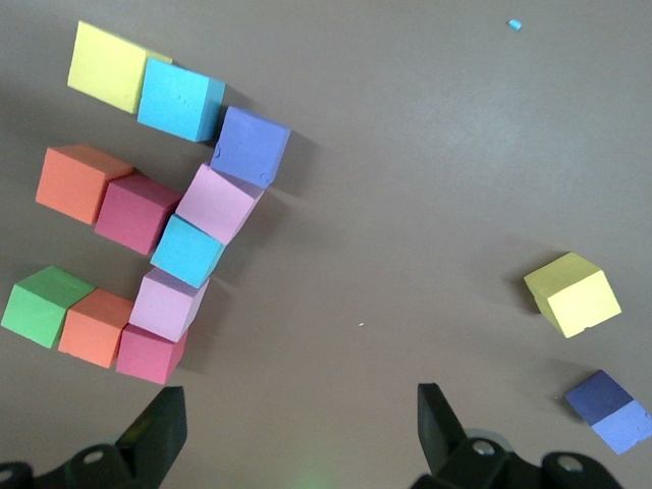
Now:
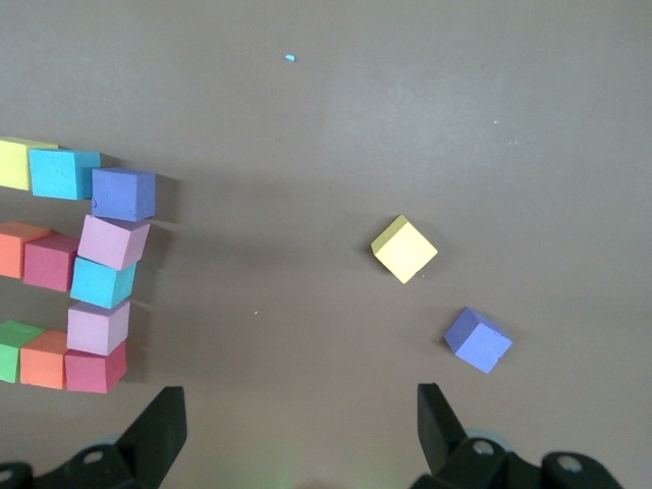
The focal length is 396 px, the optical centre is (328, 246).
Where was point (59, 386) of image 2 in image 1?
[106, 364]
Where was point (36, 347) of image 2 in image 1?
[87, 312]
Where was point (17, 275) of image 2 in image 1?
[89, 220]
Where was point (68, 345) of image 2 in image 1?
[131, 320]
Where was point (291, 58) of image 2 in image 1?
[516, 26]
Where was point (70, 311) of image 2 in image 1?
[146, 279]
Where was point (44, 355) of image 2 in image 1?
[96, 324]
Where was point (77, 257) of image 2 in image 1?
[174, 215]
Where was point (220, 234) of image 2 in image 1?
[348, 224]
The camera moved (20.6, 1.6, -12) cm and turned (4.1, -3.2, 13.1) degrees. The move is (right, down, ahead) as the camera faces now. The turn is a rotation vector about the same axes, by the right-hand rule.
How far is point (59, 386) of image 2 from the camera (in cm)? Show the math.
Same point in image 1: (106, 364)
Lens distortion: small
Without the rotation = (106, 364) rotated by (-4.1, 3.2, -13.1) degrees = (164, 437)
Parallax in x = 164 - 59 = 105 px
Pixels from centre = 164 - 328 = -164 px
Depth = (focal length * move right - pixels from centre * move ahead) / parallax = (396 * 20.6 - (-164) * (-12)) / 105 = (8157.6 - 1968) / 105 = 6189.6 / 105 = 58.9 cm
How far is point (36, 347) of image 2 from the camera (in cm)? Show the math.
Same point in image 1: (87, 312)
Lens distortion: small
Without the rotation = (87, 312) rotated by (-4.1, 3.2, -13.1) degrees = (136, 389)
Parallax in x = 136 - 36 = 100 px
Pixels from centre = 136 - 328 = -192 px
Depth = (focal length * move right - pixels from centre * move ahead) / parallax = (396 * 20.6 - (-192) * (-12)) / 100 = (8157.6 - 2304) / 100 = 5853.6 / 100 = 58.5 cm
